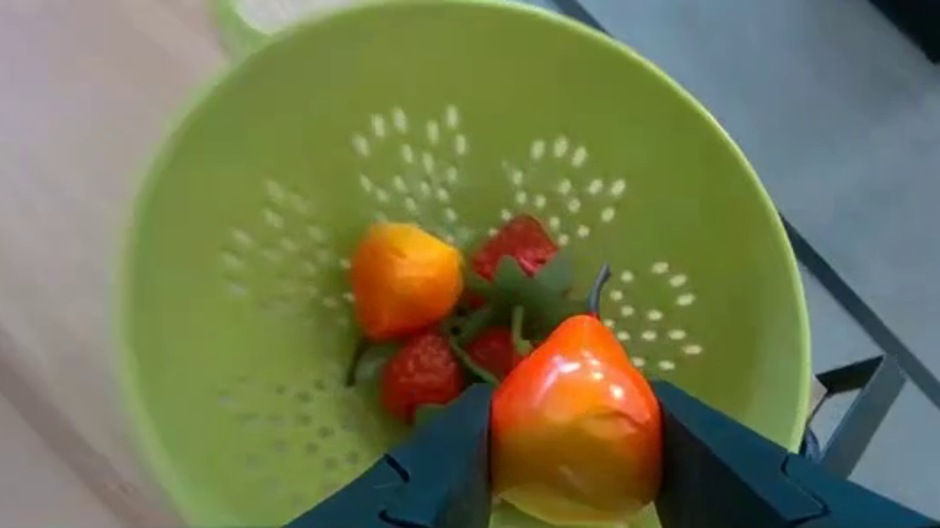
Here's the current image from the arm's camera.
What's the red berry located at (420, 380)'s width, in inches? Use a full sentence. Measured across, the red berry located at (420, 380) comes to 0.9 in.
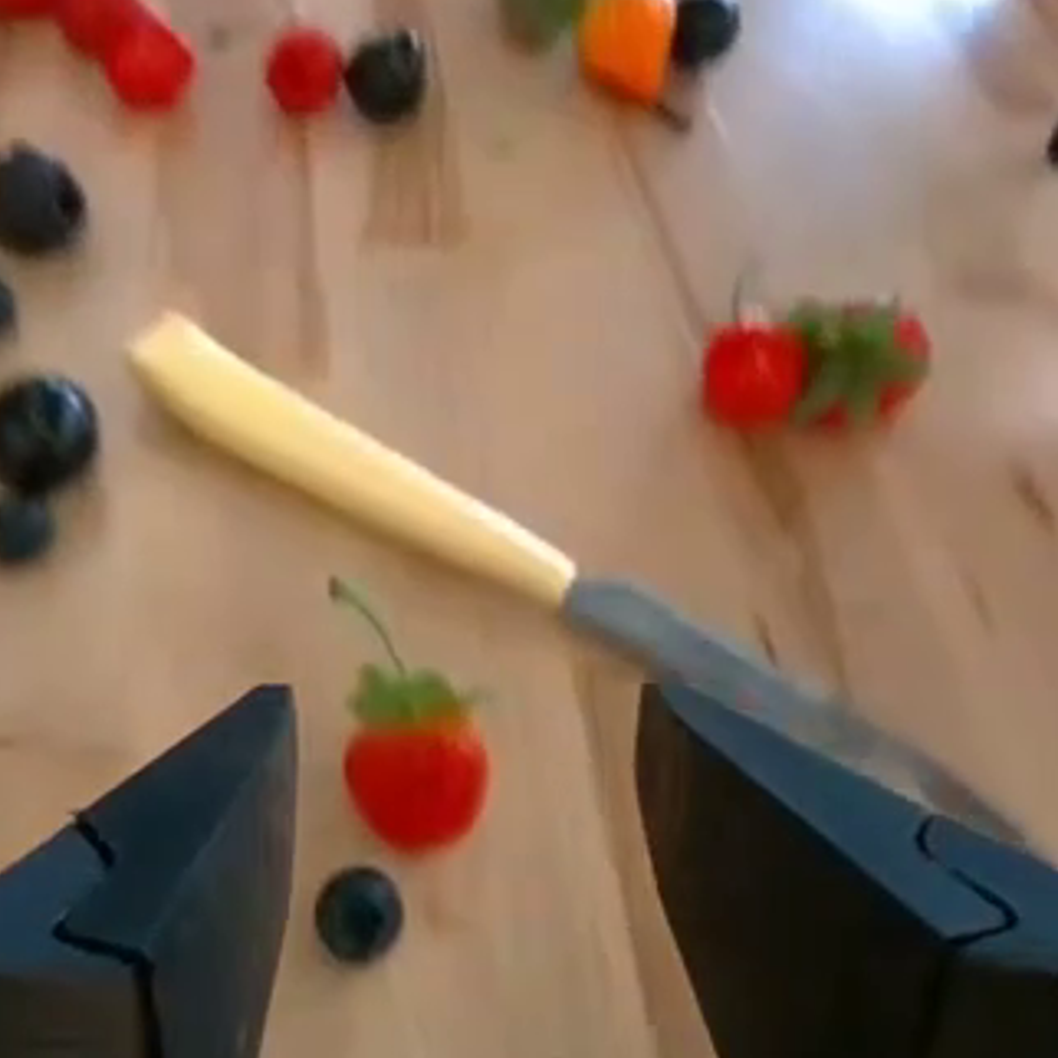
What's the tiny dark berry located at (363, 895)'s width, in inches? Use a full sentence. Measured across, the tiny dark berry located at (363, 895) comes to 0.6 in.
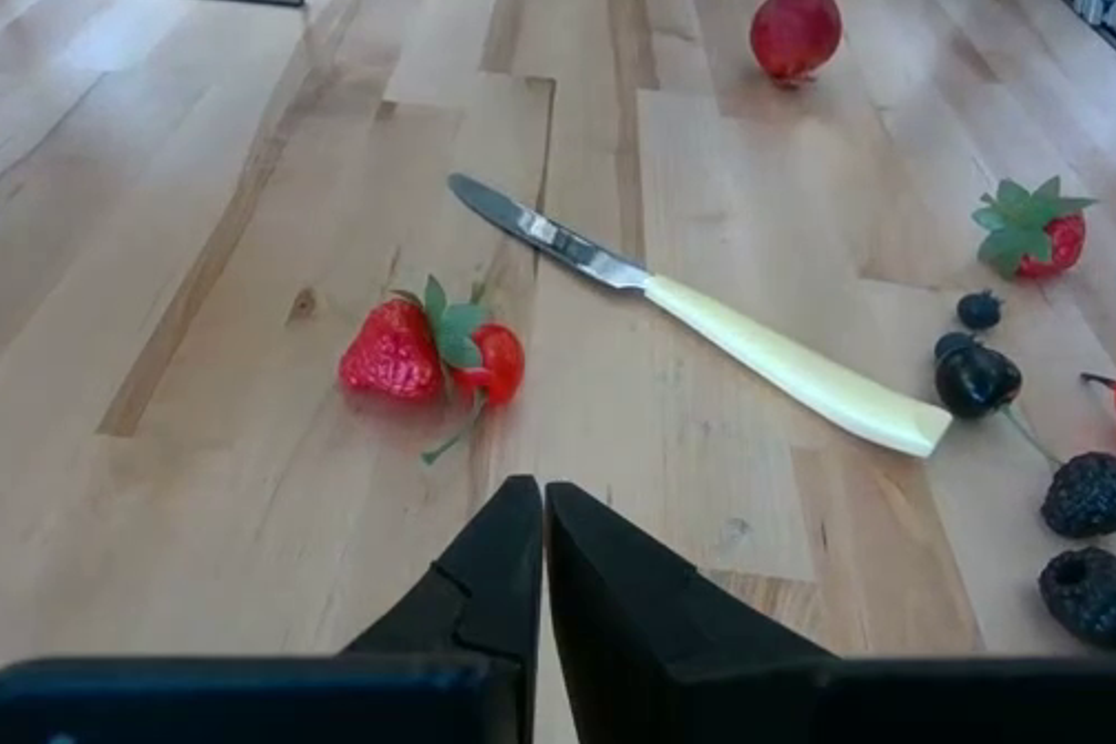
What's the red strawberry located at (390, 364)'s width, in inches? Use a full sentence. Measured across, the red strawberry located at (390, 364) comes to 1.1 in.
